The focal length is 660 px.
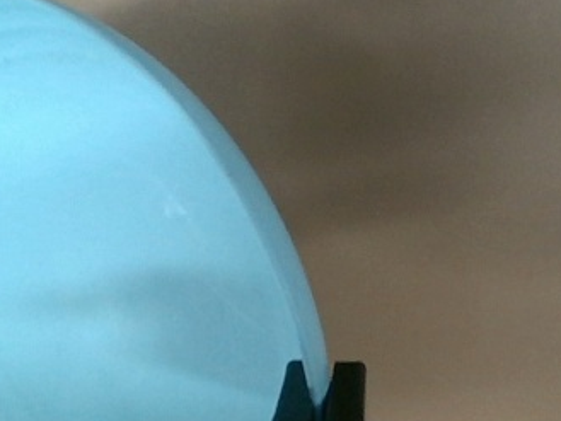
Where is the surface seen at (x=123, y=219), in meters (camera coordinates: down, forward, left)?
(0.002, 0.217, 0.049)

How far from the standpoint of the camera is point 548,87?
315 mm

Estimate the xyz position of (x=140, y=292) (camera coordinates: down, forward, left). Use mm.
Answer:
(26, 224, 44)

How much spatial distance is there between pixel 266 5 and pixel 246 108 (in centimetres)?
5.7

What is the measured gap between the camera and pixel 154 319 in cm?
22.5

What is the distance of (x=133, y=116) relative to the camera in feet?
0.655

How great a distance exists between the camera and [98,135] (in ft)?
0.677

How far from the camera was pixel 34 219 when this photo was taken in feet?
0.717

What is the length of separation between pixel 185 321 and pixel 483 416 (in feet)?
0.859

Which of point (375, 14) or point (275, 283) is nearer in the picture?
point (275, 283)

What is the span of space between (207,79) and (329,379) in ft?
0.786

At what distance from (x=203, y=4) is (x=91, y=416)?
0.206 metres

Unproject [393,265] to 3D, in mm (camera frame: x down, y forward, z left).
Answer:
(31, 379, -65)

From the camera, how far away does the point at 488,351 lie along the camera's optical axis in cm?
38.9

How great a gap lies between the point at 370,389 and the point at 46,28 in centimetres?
30.7

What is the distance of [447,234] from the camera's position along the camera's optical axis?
0.363m

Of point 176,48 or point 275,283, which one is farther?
point 176,48

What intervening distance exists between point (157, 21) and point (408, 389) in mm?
263

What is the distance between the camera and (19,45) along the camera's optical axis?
0.650 feet

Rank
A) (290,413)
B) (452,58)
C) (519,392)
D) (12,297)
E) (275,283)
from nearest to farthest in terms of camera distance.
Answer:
(290,413)
(275,283)
(12,297)
(452,58)
(519,392)

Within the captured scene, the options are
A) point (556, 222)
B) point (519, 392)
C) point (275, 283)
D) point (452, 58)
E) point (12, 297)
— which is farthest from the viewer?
point (519, 392)

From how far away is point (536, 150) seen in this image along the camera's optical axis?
0.330m

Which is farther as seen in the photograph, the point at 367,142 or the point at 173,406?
the point at 367,142
